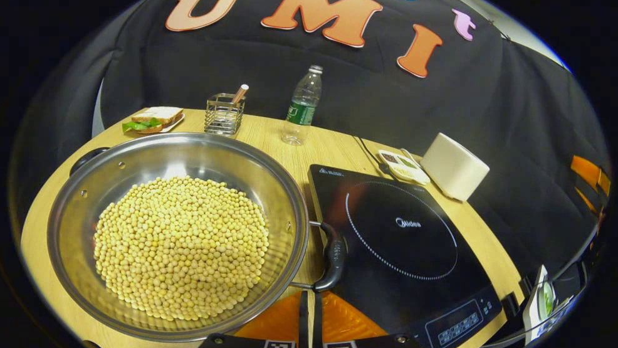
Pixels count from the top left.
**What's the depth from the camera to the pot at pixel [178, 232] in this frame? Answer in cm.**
around 18.1 centimeters

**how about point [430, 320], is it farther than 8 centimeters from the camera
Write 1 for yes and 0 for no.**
1

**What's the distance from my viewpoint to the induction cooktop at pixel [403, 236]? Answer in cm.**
around 22.3 centimeters

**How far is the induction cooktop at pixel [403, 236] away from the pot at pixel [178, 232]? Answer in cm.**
around 27.3 centimeters

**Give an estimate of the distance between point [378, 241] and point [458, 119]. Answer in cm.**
around 96.4 centimeters

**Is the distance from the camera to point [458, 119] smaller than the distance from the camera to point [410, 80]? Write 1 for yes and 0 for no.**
0

